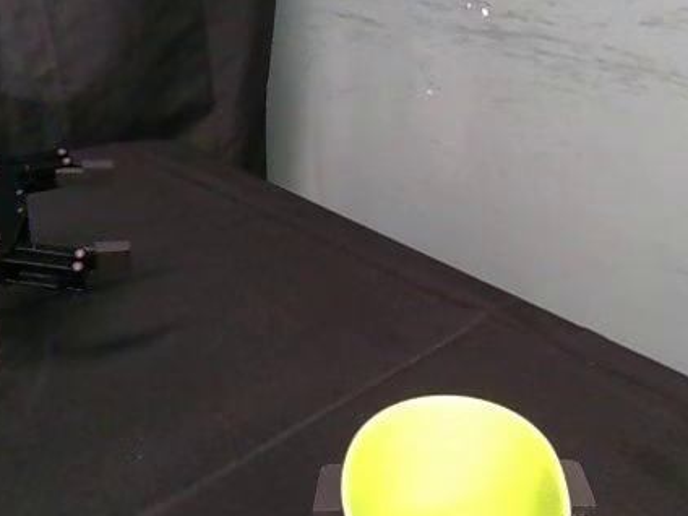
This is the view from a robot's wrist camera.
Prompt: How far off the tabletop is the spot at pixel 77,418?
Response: 0.0 cm

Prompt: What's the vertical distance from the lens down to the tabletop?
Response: 25.2 cm

